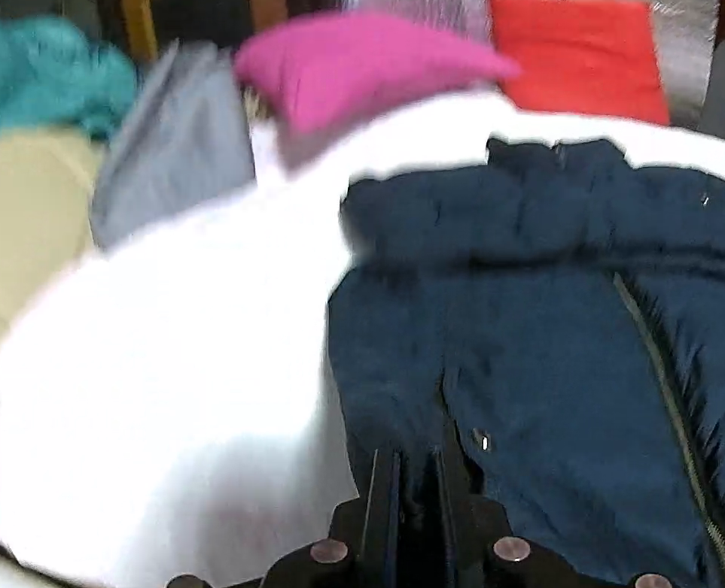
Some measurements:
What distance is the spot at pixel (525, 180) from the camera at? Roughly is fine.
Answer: Estimated at 17 in.
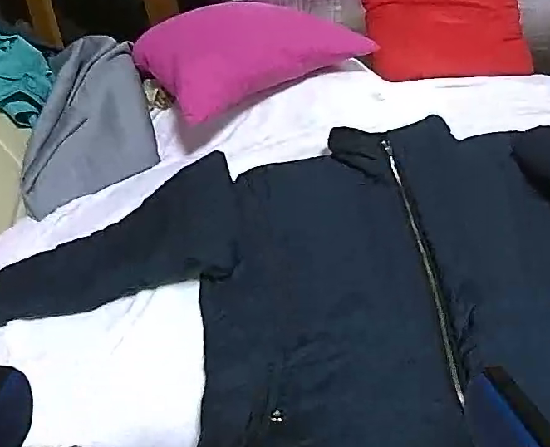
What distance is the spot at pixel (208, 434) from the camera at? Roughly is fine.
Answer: Estimated at 17 in.
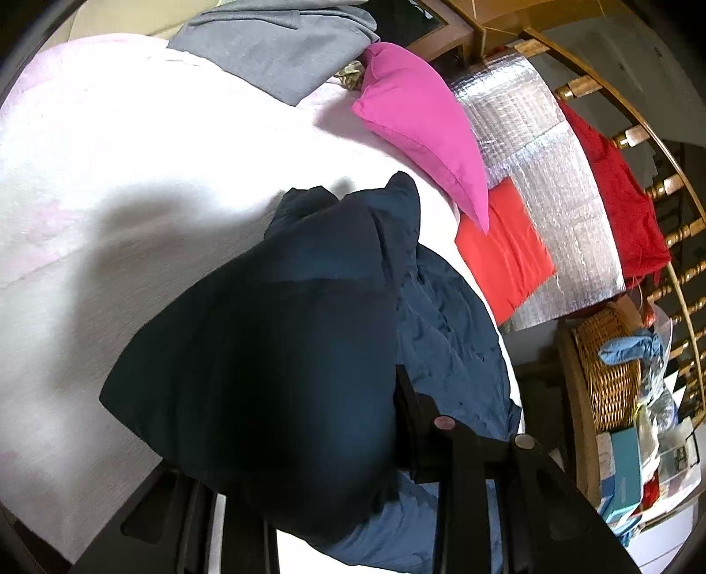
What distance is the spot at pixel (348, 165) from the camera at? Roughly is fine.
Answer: Estimated at 15 in.
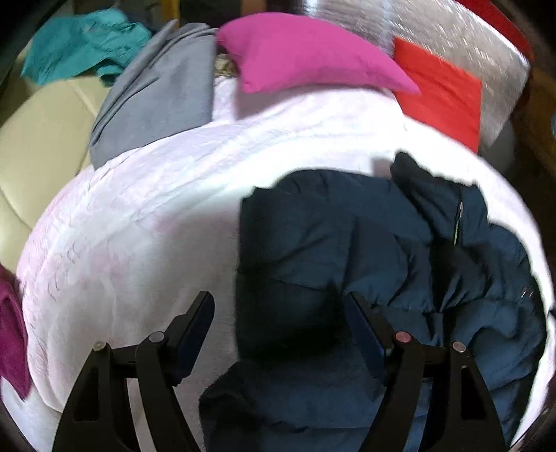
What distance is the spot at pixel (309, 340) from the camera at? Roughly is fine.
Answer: Estimated at 5 in.
